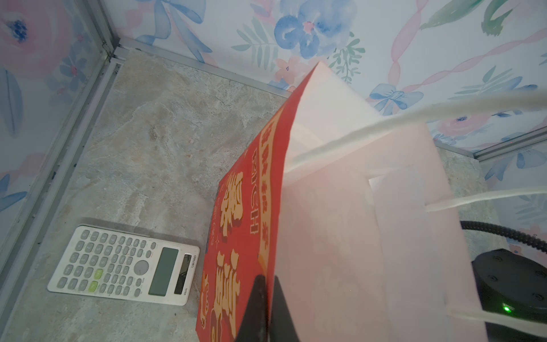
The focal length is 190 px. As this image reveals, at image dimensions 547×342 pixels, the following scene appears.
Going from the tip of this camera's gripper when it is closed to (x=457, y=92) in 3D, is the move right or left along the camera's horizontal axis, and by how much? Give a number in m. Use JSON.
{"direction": "right", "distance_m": 0.491}

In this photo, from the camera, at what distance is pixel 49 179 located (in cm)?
31.1

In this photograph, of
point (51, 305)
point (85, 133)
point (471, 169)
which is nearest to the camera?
point (51, 305)

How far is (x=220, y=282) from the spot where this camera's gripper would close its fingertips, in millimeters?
77

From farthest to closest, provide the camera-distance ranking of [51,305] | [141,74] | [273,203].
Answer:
[141,74] → [51,305] → [273,203]

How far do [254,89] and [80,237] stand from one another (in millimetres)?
402

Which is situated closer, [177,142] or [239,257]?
[239,257]

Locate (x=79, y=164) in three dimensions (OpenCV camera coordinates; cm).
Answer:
(-29.9, -1.6, 30.1)

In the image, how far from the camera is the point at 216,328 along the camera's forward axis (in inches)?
5.76

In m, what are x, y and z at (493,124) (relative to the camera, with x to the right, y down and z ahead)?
(0.691, -0.146, 0.590)

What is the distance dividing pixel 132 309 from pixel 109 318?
26 mm

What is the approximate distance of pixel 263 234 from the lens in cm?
8.5

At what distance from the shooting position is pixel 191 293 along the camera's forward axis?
0.295 meters

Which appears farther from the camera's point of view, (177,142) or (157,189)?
(177,142)

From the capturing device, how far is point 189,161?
35.7 cm

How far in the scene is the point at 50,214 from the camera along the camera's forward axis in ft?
0.930

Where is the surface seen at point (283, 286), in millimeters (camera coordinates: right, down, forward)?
(14, 101, 187)

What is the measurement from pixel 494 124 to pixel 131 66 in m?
0.990

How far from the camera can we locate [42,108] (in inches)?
12.10

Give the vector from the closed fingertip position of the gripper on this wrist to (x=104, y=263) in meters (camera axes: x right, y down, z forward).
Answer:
(-0.224, 0.061, 0.167)

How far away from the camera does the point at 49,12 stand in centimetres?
29.3

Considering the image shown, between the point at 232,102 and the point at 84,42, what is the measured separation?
293 millimetres

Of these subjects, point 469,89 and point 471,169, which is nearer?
point 469,89

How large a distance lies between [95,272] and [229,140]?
278 mm

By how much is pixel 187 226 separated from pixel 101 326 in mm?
153

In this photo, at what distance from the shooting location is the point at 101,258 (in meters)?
0.261

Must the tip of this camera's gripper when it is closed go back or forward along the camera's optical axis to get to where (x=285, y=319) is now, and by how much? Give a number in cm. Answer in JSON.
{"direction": "back", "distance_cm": 2.8}
